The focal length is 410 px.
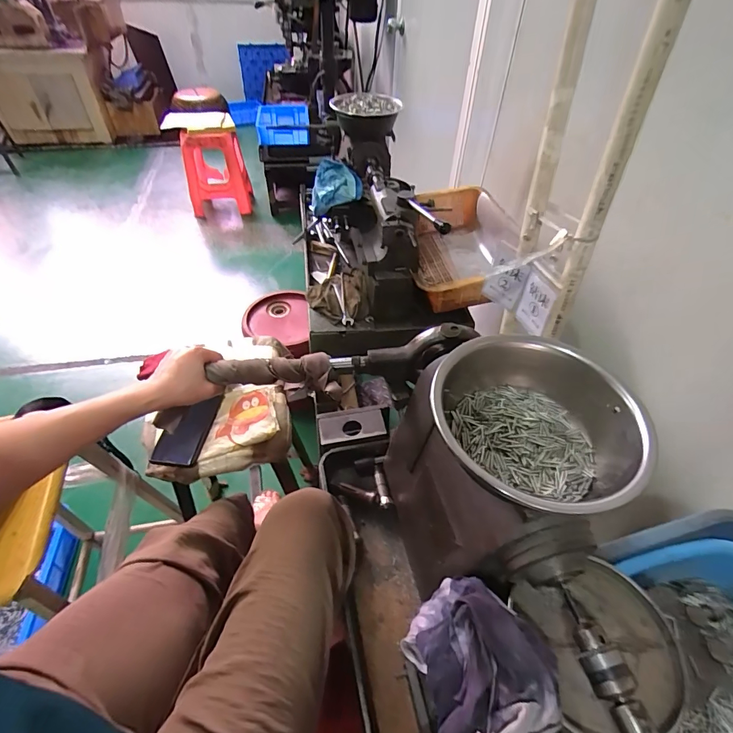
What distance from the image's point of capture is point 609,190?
0.453 meters

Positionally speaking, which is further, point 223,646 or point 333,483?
point 333,483

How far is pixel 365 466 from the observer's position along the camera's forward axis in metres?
0.690

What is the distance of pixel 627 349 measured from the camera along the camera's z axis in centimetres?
78.5

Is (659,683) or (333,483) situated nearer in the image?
(659,683)

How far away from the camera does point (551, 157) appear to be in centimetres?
51.5

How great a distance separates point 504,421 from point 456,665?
0.682 feet

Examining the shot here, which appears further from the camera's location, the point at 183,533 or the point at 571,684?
the point at 183,533

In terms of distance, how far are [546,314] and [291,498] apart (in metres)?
0.437

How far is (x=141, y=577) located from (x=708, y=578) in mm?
721

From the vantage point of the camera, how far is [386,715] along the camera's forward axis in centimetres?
47.1

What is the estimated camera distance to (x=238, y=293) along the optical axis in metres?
2.597

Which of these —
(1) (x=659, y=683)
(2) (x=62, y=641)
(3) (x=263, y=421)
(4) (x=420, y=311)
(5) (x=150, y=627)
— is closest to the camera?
(1) (x=659, y=683)

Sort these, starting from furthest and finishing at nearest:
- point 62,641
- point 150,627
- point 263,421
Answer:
point 263,421
point 150,627
point 62,641

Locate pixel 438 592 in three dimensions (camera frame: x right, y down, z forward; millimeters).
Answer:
(69, 216, 389)

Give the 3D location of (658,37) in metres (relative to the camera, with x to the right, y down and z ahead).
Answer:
(0.252, -0.284, 0.352)

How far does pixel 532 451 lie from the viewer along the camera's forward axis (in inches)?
15.05

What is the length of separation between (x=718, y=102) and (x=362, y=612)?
2.850ft

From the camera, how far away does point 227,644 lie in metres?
0.395

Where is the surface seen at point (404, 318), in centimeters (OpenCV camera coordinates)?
(9.0, -11.3, 95.7)

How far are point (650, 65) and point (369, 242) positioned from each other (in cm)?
59.5

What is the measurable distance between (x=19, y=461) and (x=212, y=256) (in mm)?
2518

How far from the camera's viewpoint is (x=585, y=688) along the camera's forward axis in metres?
0.356
